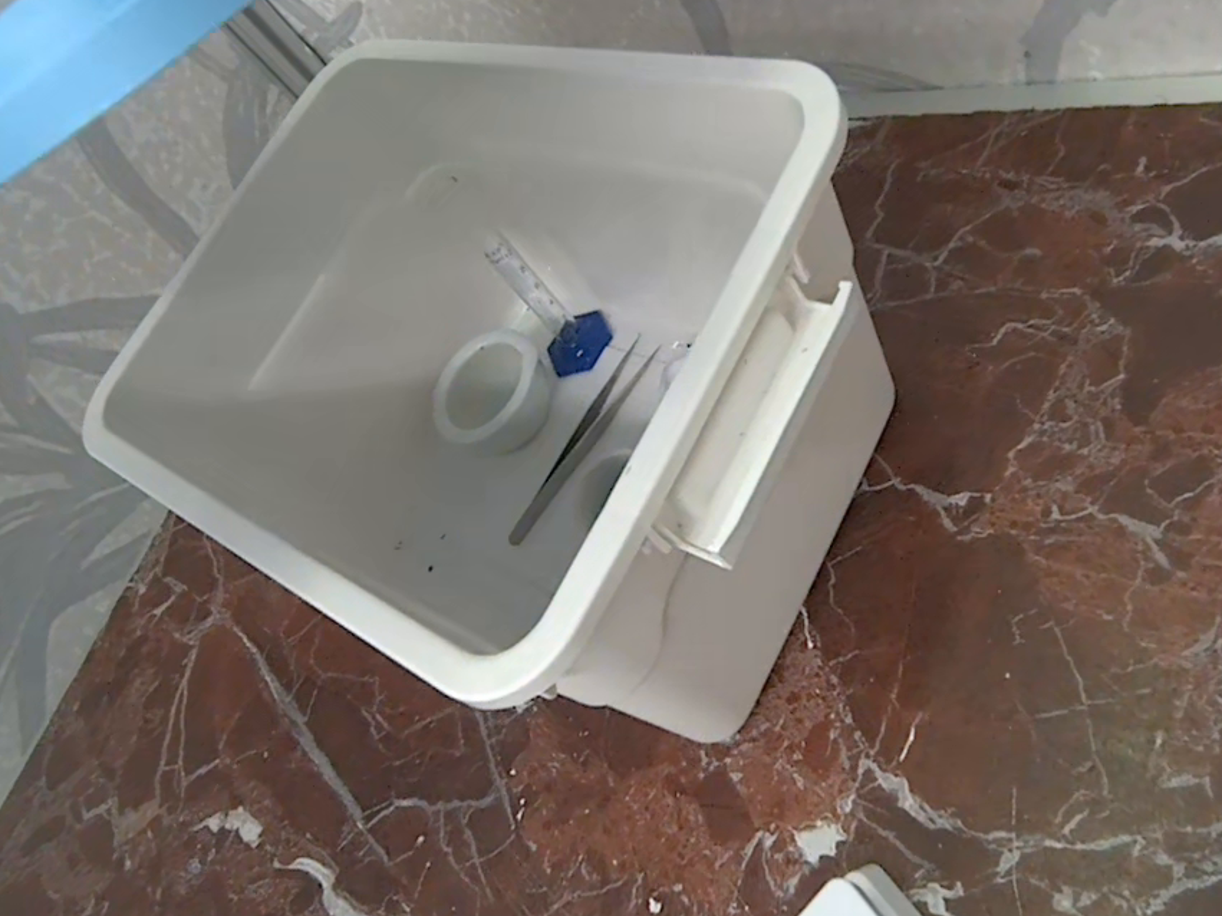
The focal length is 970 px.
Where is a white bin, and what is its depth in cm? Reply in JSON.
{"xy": [651, 168], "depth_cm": 44.4}
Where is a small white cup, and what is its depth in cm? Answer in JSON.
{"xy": [497, 378], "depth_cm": 57.0}
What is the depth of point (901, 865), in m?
0.382
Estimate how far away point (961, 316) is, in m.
0.482
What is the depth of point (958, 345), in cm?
47.6
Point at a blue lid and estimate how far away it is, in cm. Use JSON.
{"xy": [9, 91], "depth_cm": 17.5}
